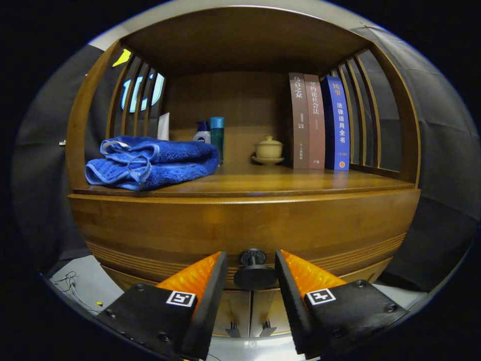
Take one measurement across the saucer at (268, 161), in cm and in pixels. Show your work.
Physical span ≈ 6.9 cm
Opposite edges: (253, 160), (280, 161)
Apparent span = √((280 - 253)² + (161 - 160)²) = 27 px
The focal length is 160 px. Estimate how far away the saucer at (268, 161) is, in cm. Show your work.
Depth = focal length × physical span / apparent span = 160 × 6.9 / 27 = 40.9 cm
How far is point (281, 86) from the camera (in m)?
0.44
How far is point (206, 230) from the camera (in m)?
0.15
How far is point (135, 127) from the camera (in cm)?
30.4
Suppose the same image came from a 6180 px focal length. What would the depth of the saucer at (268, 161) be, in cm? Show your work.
Depth = focal length × physical span / apparent span = 6180 × 6.9 / 27 = 1579.3 cm
